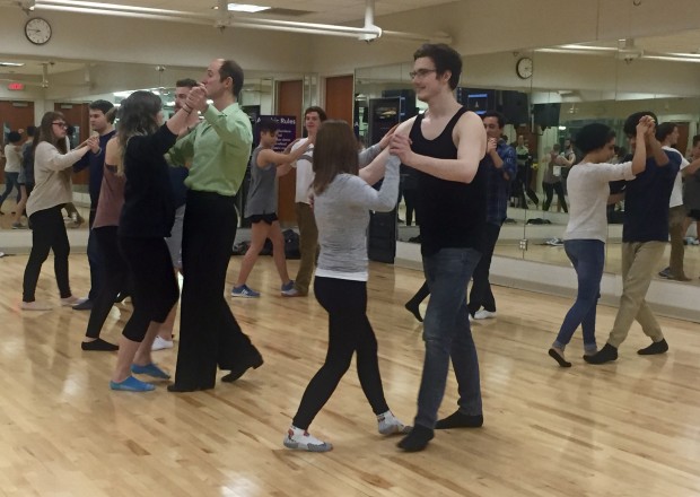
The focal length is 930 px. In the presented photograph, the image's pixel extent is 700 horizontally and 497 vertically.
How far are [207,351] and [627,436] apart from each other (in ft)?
7.07

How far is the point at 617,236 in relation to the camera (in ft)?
26.5

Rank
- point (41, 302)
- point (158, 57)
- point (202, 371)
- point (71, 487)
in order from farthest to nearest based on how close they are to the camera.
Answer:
1. point (158, 57)
2. point (41, 302)
3. point (202, 371)
4. point (71, 487)

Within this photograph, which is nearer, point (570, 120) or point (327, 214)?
point (327, 214)

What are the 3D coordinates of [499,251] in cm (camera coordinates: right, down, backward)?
(162, 3, -1012)

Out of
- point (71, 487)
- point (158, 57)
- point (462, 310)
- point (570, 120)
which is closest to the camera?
point (71, 487)

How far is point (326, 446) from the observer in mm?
4012

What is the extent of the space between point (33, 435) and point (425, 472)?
175 centimetres

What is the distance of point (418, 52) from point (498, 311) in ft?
14.2

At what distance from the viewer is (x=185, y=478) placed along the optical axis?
3648mm

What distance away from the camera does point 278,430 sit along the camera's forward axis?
430cm

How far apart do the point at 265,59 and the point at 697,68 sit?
6.40m

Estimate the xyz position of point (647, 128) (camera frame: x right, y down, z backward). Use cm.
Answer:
(181, -73, -569)

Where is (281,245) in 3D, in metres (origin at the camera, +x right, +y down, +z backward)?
(-0.61, -0.03, -8.37)

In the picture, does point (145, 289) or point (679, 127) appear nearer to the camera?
point (145, 289)

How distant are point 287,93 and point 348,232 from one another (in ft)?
31.2

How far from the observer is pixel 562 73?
918 centimetres

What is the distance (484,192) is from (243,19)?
6363 mm

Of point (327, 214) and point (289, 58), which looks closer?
point (327, 214)

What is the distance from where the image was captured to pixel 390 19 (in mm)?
11633

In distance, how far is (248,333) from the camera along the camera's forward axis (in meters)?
6.59

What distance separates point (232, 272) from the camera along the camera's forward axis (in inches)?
388

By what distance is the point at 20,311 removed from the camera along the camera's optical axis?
7219 mm
